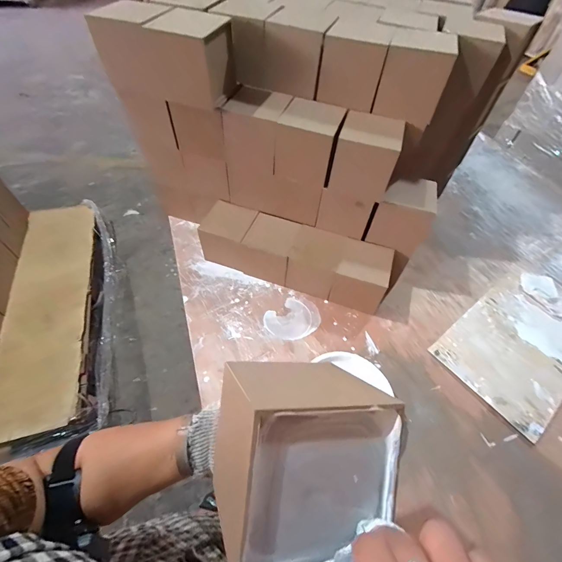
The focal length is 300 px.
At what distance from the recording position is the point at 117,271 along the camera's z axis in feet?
5.415

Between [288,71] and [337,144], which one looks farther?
[288,71]

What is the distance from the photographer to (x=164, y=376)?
1.285m

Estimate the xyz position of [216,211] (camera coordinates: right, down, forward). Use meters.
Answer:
(-0.155, -0.167, 0.723)

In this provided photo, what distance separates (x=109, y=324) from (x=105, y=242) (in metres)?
0.508

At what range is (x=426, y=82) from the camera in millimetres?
528

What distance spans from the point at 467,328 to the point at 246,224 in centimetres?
55.3

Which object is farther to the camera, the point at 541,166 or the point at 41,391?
the point at 541,166

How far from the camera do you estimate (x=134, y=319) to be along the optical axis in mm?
1454

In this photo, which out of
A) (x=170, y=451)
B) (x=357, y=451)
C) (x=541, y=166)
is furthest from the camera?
(x=541, y=166)

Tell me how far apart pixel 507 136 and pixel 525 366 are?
1.809 metres

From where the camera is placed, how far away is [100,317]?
1453mm

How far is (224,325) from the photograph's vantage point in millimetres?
665

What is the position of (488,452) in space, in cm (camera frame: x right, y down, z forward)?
(37.4, 30.9, 54.5)

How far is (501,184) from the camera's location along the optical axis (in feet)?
3.319

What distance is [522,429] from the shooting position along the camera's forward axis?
21.96 inches

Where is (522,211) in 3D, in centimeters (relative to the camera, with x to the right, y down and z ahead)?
(74.1, -21.5, 92.9)

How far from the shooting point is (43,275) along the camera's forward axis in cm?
148.2

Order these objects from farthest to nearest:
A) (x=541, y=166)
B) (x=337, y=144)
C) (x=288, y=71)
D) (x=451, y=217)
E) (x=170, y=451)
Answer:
(x=541, y=166) > (x=451, y=217) > (x=288, y=71) > (x=337, y=144) > (x=170, y=451)

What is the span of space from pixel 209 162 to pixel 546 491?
0.950m

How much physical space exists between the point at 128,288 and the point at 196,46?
130.9 centimetres

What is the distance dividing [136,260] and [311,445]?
1.706 metres

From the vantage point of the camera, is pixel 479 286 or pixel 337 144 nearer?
pixel 337 144
